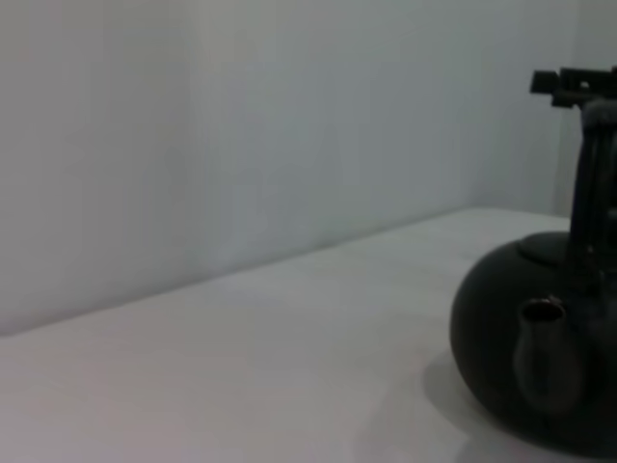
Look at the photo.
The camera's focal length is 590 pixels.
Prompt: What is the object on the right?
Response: It looks like a dark teapot or kettle.

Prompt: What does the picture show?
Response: A dark, rounded teapot or kettle with a spout and an upright handle sits on a pale surface beside a plain light wall.

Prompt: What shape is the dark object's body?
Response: Its body is round, like a squashed ball.

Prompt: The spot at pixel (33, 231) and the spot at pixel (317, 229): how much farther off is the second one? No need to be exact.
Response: ~23 centimetres

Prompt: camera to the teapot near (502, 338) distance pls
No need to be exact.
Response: ~31 centimetres

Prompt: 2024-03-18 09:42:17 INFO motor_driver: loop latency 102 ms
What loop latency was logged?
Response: 102 ms

